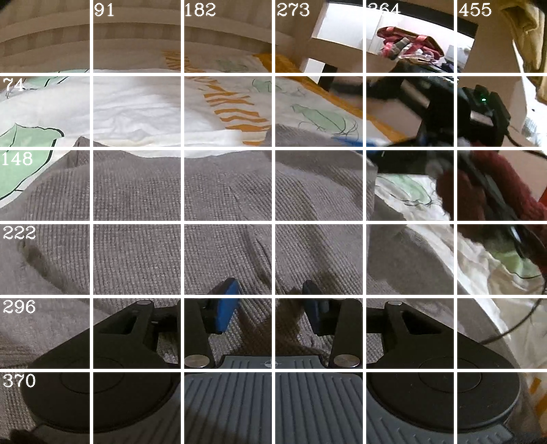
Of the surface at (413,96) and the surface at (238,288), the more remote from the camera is the surface at (413,96).
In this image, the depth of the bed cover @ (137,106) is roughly 0.366 meters.
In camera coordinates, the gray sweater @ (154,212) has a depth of 0.148 meters.
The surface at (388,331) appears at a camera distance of 0.077 meters.
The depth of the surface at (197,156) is 0.286 meters.
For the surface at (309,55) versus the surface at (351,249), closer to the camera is the surface at (351,249).
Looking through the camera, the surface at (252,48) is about 0.968 meters away.
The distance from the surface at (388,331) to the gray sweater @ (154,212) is 0.143 meters.
